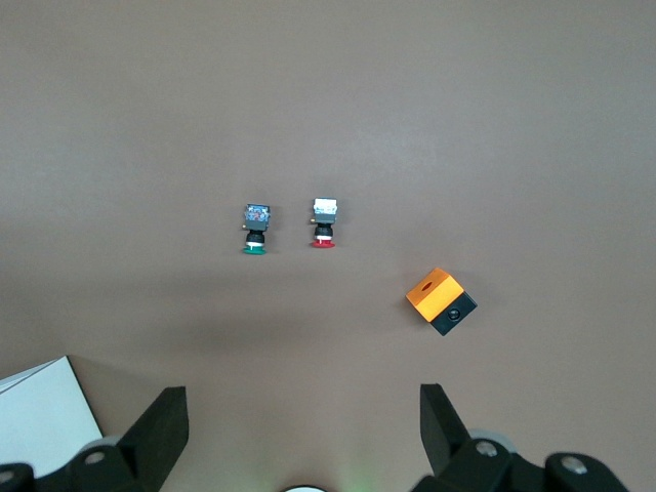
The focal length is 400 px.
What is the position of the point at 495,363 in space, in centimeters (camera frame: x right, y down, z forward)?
(28.8, 20.2, 68.7)

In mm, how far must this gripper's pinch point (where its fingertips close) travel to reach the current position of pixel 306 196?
506

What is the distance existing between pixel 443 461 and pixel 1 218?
2.570 feet

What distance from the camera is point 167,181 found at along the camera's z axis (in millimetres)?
641

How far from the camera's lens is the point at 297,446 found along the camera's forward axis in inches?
27.63

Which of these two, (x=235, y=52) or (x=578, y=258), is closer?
(x=235, y=52)

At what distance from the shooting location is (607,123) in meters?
0.635

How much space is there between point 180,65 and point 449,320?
1.885 feet

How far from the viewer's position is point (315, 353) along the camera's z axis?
0.681 metres

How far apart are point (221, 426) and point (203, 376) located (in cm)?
9.8

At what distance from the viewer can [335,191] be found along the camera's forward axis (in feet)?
2.126

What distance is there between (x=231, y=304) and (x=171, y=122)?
0.311 metres

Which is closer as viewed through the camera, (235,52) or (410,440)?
(235,52)

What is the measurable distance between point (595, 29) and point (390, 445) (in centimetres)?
76.7

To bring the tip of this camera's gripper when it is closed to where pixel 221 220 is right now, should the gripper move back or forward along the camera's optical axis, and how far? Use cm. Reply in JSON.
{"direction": "forward", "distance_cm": 48.7}

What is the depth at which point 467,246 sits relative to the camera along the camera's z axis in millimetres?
660

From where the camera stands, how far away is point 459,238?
2.160 ft

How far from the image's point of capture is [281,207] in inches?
25.59

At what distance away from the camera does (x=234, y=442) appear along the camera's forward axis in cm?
69.8

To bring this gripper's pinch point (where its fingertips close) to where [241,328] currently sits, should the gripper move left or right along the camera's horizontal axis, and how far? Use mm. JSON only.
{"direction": "left", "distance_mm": 140}

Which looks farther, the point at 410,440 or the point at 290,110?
the point at 410,440

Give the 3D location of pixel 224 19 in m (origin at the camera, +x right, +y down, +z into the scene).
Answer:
(-0.164, -0.354, 0.611)

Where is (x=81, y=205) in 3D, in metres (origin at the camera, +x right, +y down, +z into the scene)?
(-0.407, -0.069, 0.644)

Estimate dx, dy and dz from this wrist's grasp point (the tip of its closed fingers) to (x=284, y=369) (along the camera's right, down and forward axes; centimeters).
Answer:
(-6.9, 15.1, 52.0)

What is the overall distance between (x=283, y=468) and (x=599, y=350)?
0.595m
